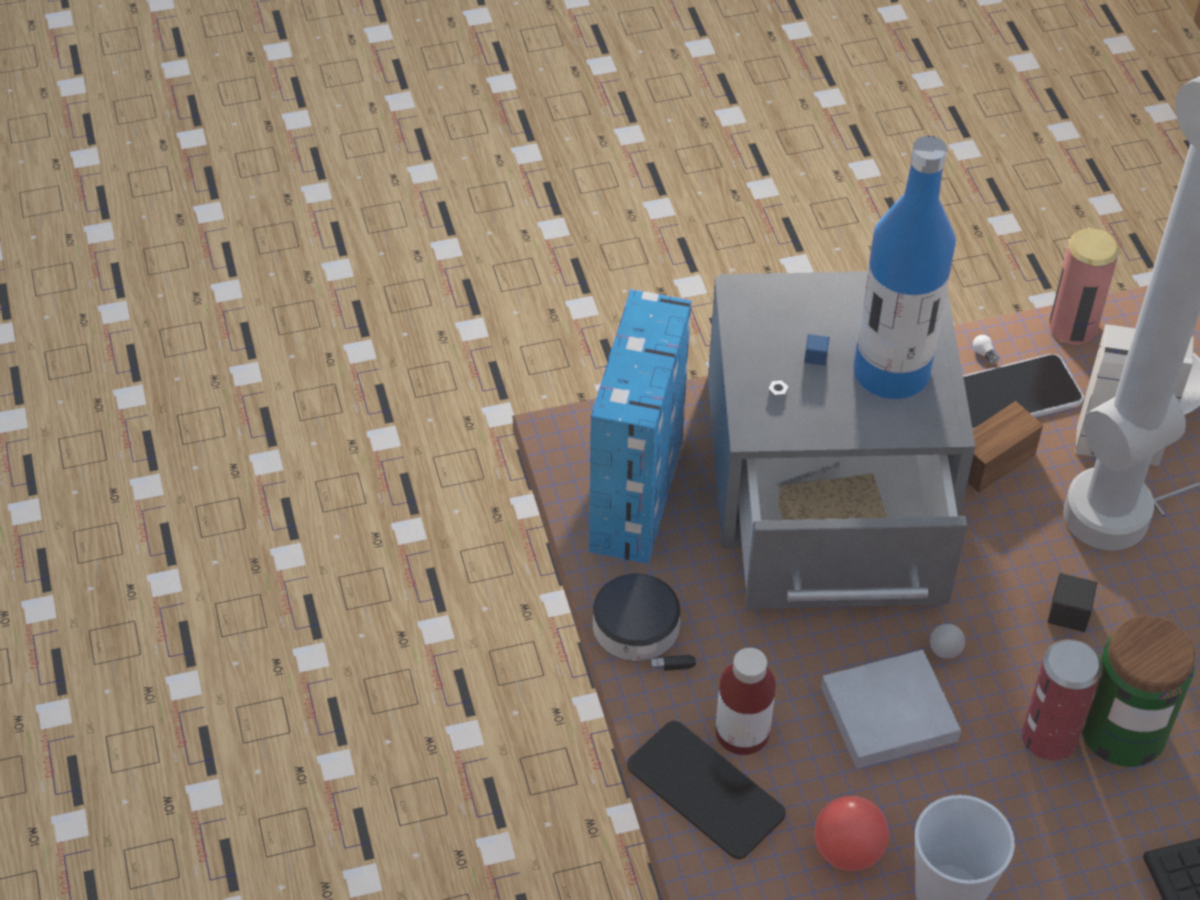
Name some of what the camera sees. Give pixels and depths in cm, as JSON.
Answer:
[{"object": "block", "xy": [1003, 445], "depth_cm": 229.3}]

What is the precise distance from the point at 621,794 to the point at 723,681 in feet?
2.580

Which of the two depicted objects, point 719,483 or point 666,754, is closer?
point 666,754

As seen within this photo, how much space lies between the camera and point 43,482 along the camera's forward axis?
10.206 feet

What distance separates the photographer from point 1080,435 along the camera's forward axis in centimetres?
232.5

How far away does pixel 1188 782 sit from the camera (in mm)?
2107

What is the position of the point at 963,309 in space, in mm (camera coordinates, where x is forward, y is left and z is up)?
(3326, -537, 208)

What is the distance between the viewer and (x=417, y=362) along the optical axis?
10.670 ft

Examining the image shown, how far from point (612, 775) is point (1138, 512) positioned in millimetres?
852

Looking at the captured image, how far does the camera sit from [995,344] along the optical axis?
8.011 ft

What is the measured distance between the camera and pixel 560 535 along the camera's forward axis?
2.277 meters

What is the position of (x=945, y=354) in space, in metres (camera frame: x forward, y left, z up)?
(2.225, -0.342, 0.094)

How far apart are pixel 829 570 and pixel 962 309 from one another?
125.0 cm

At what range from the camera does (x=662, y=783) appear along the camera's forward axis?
209.2 centimetres

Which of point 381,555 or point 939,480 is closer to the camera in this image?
point 939,480

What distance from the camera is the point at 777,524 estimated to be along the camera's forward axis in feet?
6.923

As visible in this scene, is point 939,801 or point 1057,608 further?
point 1057,608

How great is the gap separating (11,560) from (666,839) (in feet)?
4.279
